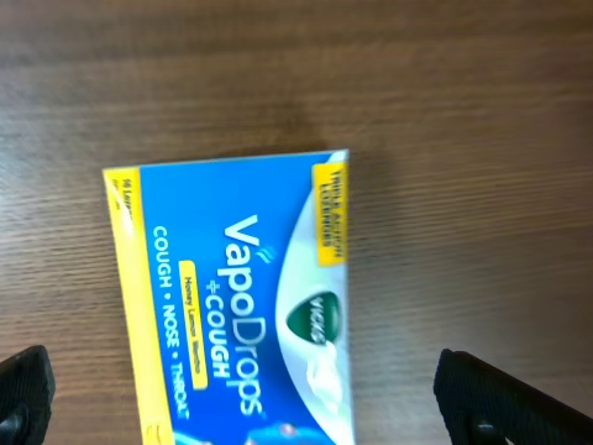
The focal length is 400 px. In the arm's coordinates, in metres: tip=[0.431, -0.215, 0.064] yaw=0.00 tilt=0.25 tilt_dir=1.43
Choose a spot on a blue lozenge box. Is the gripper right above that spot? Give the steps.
Blue lozenge box: at (229, 224)
Spot straight below the gripper: (250, 302)
Gap right in the picture ≈ -0.007 m
Gap up in the picture ≈ 0.026 m
Picture right, in the arm's axes = (cos(yaw), sin(yaw)) = (cos(0.00), sin(0.00)) = (1.000, 0.000)
Picture up, in the arm's axes = (-sin(yaw), cos(yaw)) = (0.000, 1.000)
Move = gap right × picture right + gap up × picture up = -0.007 × (1.000, 0.000) + 0.026 × (0.000, 1.000) = (-0.007, 0.026) m
New position = tip + move = (0.431, -0.215) + (-0.007, 0.026) = (0.424, -0.189) m
Length of the move = √((-0.007)² + 0.026²) = 0.027 m
Lined up (within 0.02 m)? 0.027 ≥ 0.02, so no
